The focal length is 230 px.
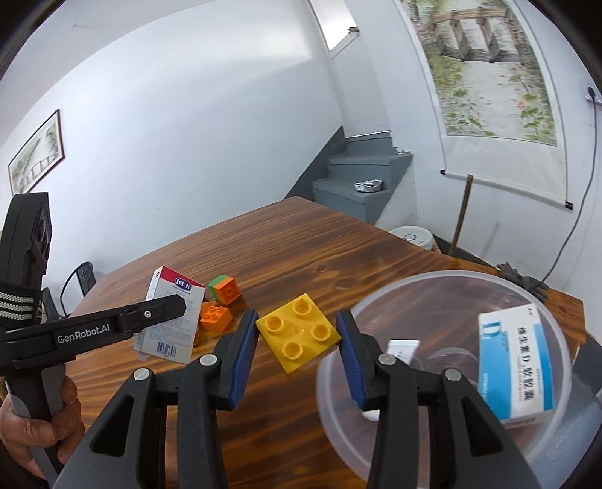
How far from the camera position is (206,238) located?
71.1 centimetres

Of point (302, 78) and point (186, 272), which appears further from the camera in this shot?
point (302, 78)

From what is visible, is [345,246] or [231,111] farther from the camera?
[231,111]

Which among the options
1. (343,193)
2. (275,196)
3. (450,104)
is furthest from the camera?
(275,196)

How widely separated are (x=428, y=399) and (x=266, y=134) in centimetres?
204.7

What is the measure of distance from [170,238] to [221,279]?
1780mm

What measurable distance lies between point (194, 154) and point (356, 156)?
53.72 inches

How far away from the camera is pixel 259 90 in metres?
1.586

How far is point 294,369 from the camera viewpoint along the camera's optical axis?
95 millimetres

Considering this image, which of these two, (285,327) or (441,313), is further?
(441,313)

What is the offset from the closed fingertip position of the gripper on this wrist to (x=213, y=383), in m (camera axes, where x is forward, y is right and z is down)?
(-0.059, -0.031, 0.008)

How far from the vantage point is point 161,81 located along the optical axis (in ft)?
4.190

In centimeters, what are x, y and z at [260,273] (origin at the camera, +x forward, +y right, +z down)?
(40.5, -6.3, 2.8)

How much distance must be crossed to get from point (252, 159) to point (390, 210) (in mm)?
1190

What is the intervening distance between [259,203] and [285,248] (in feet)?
5.233

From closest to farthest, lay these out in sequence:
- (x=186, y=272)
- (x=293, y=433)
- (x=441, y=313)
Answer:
(x=293, y=433), (x=441, y=313), (x=186, y=272)

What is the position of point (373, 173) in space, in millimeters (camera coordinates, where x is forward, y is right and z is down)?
(1422, 516, -561)

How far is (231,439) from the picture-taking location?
147mm

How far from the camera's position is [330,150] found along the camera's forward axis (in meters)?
1.987

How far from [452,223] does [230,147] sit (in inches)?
67.75

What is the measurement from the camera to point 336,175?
1945 millimetres

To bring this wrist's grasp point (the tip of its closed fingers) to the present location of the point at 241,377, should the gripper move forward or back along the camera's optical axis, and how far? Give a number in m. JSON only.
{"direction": "back", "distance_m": 0.050}

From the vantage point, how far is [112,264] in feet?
5.535

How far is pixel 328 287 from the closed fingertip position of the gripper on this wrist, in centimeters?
18.9

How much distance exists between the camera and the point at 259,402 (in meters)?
0.180

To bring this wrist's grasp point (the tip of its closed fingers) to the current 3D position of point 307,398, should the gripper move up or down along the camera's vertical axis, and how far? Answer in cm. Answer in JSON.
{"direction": "down", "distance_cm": 8.6}

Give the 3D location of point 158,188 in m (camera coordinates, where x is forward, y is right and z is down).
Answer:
(1.634, -1.160, -0.579)
